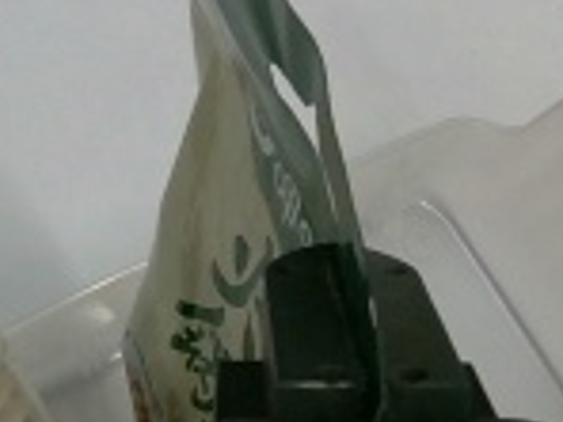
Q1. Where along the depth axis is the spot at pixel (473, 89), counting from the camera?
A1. About 36.3 cm.

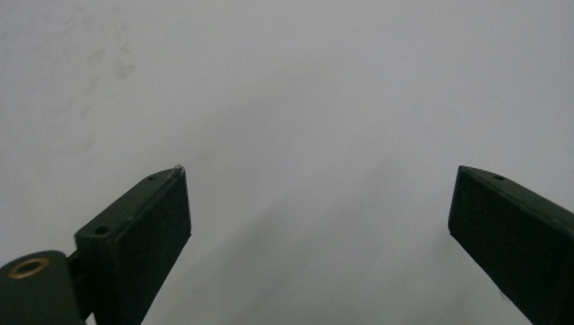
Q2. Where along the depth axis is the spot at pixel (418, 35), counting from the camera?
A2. About 17.1 cm.

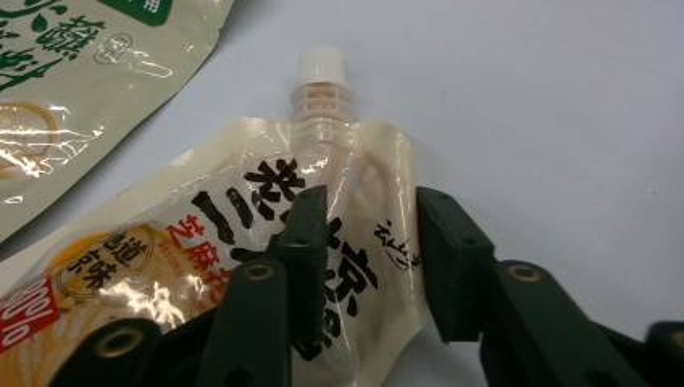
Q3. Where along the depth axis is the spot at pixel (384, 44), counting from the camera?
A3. About 14.8 cm.

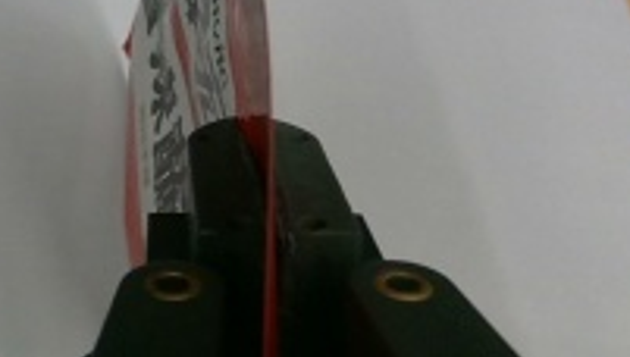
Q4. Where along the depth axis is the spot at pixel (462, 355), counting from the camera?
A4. About 6.5 cm.

